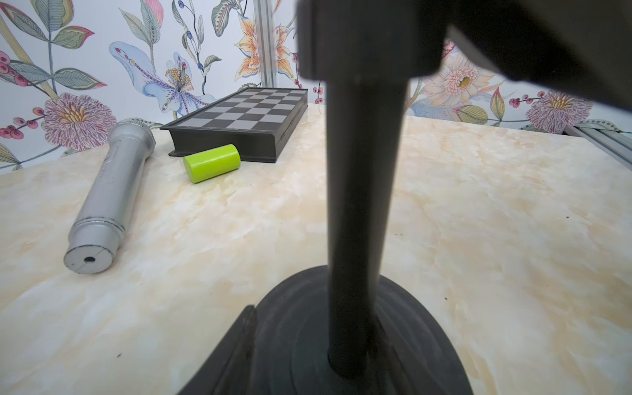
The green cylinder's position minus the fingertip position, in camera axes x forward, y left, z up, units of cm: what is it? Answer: (16.4, 11.1, 8.5)
